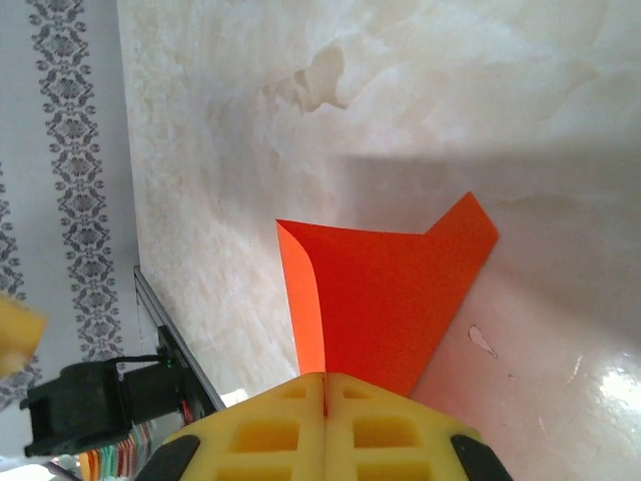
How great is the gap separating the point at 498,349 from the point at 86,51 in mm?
710

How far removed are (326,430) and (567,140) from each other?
0.09 meters

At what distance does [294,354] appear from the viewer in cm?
23.6

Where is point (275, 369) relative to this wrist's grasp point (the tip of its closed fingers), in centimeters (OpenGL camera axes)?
(-3.1, -4.8, -16.9)

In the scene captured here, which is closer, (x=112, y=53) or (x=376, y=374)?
(x=376, y=374)

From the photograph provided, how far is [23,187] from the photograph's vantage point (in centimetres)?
60.0

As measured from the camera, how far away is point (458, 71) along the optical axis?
0.397 ft

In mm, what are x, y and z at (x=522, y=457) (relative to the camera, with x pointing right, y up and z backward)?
(62, -66, -120)

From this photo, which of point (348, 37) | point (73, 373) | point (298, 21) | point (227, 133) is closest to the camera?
point (348, 37)

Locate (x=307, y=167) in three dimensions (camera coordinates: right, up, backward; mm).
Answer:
(-6, 39, -199)

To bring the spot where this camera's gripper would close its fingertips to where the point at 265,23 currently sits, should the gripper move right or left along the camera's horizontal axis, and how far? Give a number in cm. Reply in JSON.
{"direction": "left", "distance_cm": 3.1}

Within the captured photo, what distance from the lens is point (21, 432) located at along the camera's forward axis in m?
0.38

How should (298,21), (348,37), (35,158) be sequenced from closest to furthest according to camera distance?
(348,37), (298,21), (35,158)

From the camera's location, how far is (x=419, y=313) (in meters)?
0.12

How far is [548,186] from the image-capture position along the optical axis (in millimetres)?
104

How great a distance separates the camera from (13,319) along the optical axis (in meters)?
0.16

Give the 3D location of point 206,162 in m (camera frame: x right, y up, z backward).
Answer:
(-0.093, 0.067, -0.322)

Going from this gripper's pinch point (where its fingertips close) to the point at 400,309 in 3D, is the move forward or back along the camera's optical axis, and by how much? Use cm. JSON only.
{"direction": "forward", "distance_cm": 2.5}

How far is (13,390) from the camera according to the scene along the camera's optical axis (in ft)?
2.19

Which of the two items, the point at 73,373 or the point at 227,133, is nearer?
the point at 227,133

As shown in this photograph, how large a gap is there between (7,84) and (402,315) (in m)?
0.69

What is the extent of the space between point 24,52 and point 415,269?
69.3 cm

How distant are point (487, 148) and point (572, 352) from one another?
0.06 metres

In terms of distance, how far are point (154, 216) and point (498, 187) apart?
1.592 feet

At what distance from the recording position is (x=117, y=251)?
27.47 inches

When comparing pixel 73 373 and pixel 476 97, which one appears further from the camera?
pixel 73 373

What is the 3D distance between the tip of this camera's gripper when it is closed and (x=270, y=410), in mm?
24
